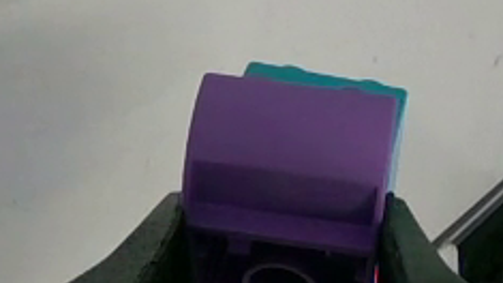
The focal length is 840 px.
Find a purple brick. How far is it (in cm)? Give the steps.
Pixel: (287, 161)
Edge pixels: (184, 202), (376, 229)
Apparent size = sqrt((376 - 184)^2 + (229 - 202)^2) = 194 px
Real size ≈ 3.0 cm
Depth = focal length * real size / apparent size = 840 * 3.0 / 194 = 13.0 cm
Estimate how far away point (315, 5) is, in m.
0.39
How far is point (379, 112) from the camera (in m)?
0.13
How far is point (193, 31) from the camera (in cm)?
32.9
